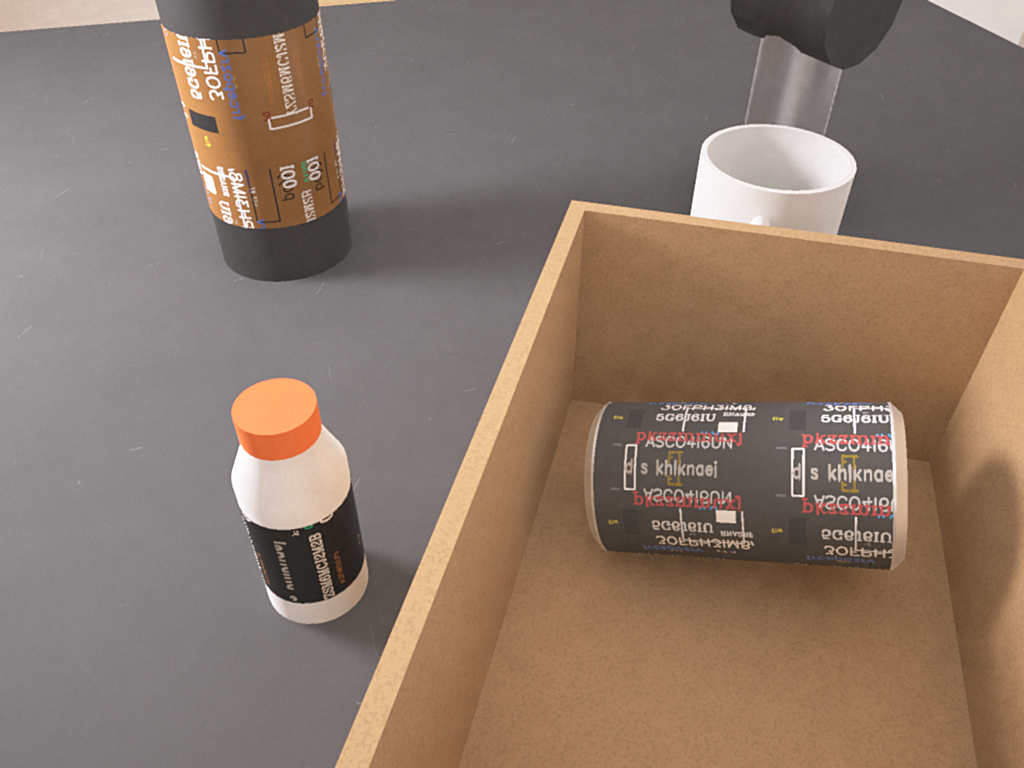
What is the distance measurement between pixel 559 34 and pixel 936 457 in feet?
2.14

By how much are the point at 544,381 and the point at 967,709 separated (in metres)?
0.21

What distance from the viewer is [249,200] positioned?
1.664ft

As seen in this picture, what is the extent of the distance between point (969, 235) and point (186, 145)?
612 millimetres

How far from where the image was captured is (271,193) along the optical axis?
50.5 centimetres

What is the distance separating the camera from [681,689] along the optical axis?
1.085ft

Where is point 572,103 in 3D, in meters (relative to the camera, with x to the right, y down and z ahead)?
(0.055, -0.256, 0.761)

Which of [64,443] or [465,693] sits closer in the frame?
[465,693]

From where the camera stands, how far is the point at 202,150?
49.8 cm

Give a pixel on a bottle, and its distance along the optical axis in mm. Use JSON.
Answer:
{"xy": [297, 502], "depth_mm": 307}

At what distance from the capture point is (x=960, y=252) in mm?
355

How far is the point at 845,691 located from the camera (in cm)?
33.0

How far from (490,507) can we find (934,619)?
0.21 metres

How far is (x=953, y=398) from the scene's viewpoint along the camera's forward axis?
395mm

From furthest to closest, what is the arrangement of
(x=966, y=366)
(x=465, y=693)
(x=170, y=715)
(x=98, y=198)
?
(x=98, y=198) → (x=966, y=366) → (x=170, y=715) → (x=465, y=693)

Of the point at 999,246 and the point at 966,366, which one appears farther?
the point at 999,246

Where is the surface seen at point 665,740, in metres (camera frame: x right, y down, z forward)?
(0.058, 0.135, 0.315)

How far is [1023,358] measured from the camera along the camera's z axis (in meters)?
0.33
